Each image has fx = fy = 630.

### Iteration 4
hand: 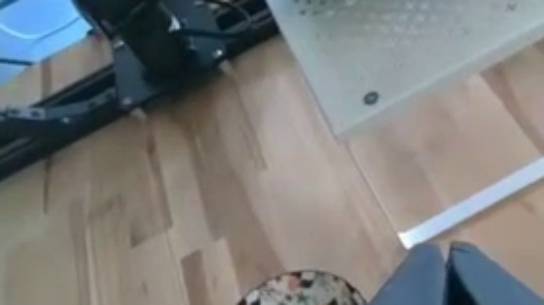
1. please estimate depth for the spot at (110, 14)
62.5 centimeters
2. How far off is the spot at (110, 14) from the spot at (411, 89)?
36.3 centimeters
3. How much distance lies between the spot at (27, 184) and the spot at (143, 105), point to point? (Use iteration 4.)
15.2 centimeters

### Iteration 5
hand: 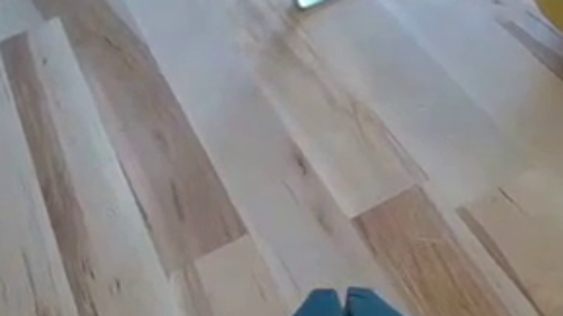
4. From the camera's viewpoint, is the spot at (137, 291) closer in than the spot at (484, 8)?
yep
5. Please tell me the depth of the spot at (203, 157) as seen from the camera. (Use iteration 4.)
63.4 centimeters
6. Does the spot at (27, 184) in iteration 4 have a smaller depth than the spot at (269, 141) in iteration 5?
nope
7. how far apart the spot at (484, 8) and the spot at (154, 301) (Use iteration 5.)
24.5 centimeters
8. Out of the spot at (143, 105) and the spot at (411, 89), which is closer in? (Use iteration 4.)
the spot at (411, 89)
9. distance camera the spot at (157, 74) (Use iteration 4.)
70.3 centimeters
